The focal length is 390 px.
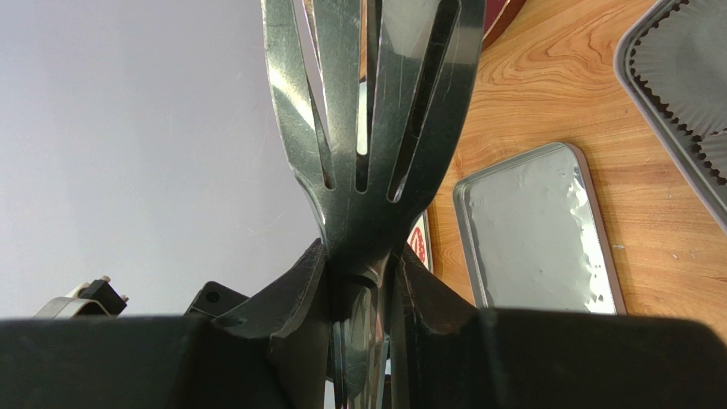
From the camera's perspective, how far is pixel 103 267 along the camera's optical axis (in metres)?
0.660

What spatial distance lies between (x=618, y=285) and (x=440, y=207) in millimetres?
255

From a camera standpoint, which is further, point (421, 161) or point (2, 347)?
point (421, 161)

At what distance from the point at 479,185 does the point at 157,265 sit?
22.89 inches

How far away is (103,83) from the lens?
0.657 meters

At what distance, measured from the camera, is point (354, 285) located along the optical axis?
10.0cm

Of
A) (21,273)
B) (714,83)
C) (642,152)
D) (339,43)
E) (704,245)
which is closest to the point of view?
(339,43)

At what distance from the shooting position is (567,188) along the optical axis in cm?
32.7

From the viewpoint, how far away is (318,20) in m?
0.088

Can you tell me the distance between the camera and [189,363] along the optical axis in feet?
0.105

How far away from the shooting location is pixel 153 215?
2.258 ft

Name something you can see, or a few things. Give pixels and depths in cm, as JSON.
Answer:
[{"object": "lid", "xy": [538, 232], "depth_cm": 36.6}]

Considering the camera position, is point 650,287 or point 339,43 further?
point 650,287

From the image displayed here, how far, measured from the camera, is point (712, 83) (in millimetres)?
200

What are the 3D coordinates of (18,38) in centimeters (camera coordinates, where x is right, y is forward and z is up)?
(-56.2, 61.3, 27.0)

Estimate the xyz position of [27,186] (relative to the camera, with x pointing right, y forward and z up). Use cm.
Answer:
(-55.4, 61.9, 3.0)

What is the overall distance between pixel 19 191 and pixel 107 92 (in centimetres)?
21.4
